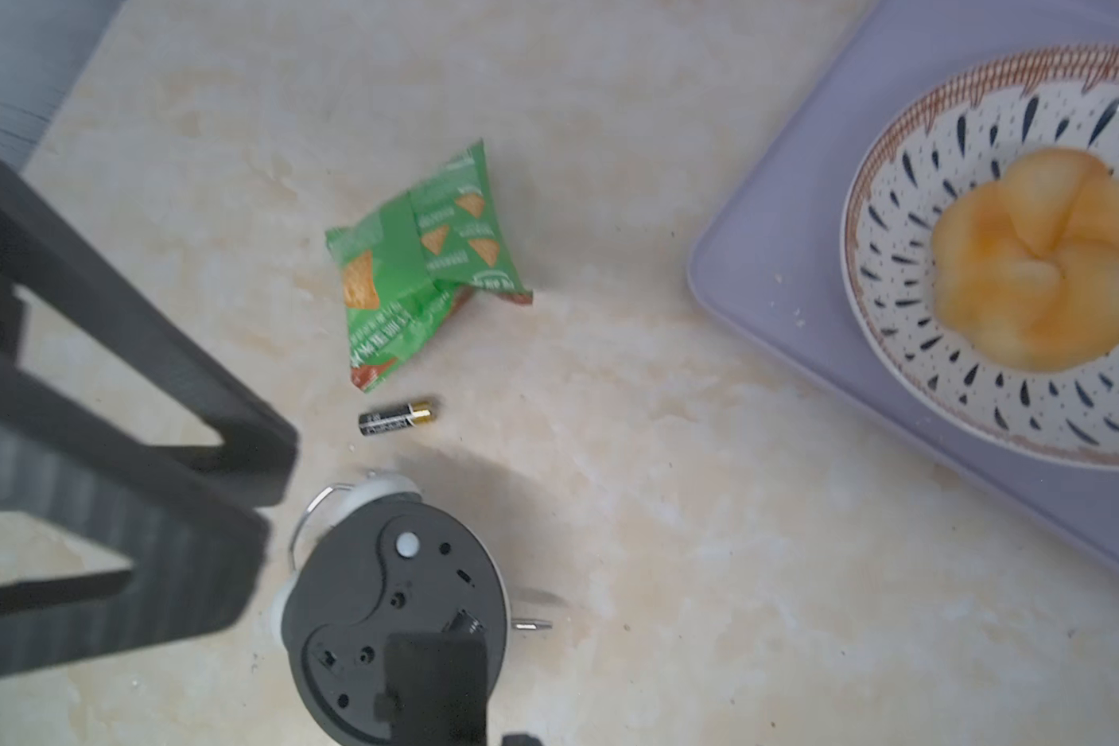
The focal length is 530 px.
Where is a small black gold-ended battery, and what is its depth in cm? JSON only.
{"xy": [413, 414], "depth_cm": 33.1}
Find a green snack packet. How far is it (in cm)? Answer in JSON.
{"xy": [465, 252], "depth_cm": 29.5}
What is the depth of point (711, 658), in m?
0.276
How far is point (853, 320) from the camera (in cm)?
29.1
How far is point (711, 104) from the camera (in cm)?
34.2
